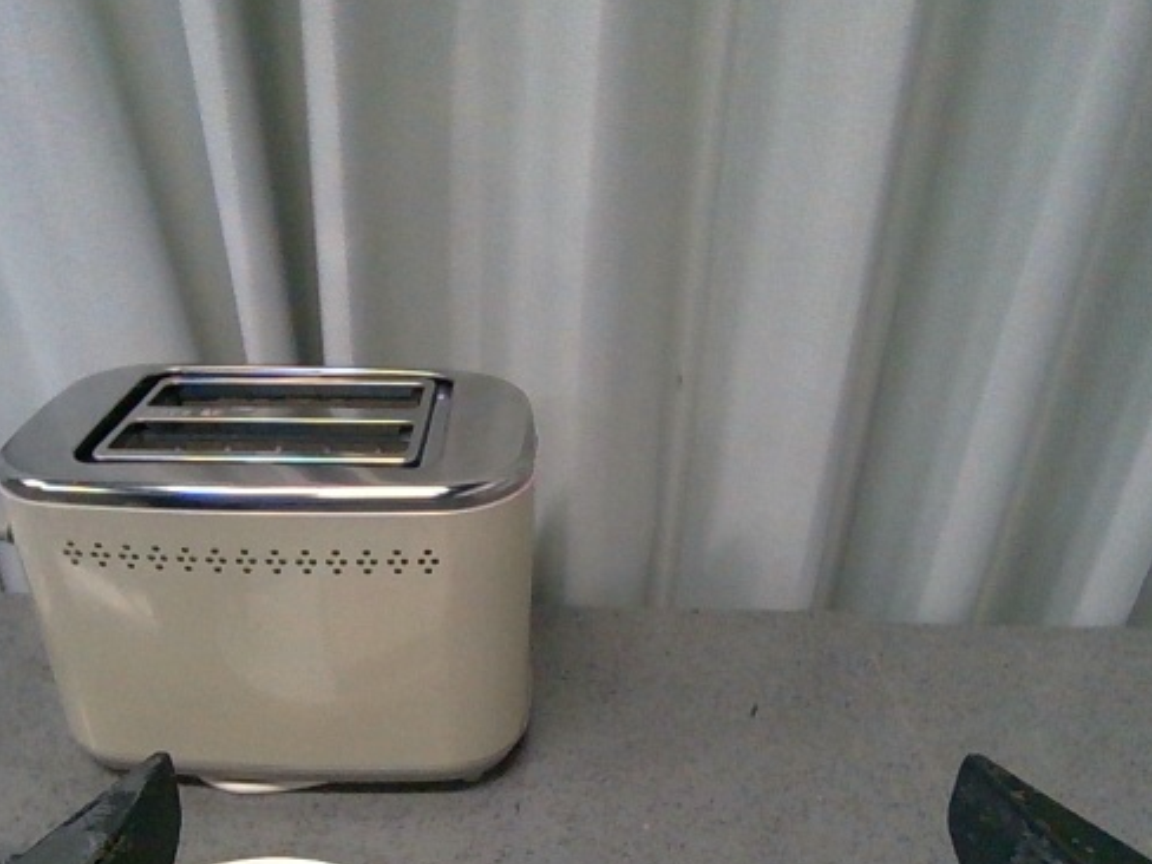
Hey, how wide's the toaster?
(A) 23.6 cm (B) 11.3 cm (C) 16.3 cm (D) 34.1 cm
Answer: A
What's the depth to the toaster?
(A) 41.5 cm (B) 83.8 cm
Answer: A
